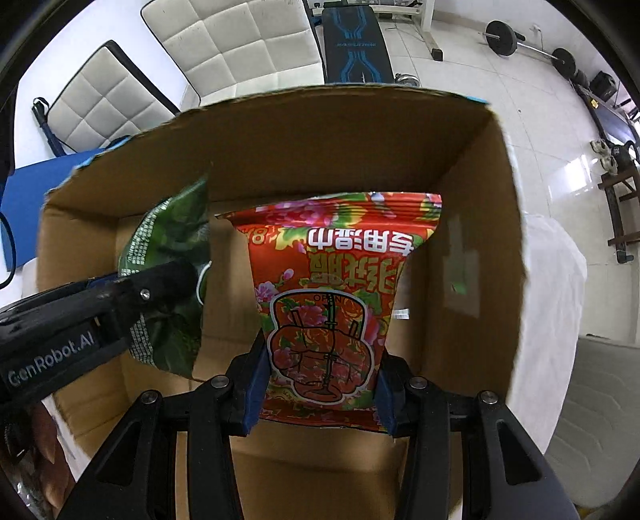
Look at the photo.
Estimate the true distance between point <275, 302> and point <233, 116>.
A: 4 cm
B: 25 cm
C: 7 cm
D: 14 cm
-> C
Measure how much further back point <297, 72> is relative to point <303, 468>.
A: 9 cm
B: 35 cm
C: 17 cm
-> B
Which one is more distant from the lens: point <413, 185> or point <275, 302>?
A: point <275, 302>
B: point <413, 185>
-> B
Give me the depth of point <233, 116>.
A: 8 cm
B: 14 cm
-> A
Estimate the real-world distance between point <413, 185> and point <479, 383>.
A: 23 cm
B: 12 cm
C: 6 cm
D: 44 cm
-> B
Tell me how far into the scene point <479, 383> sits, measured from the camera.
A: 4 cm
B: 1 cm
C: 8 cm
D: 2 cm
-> C
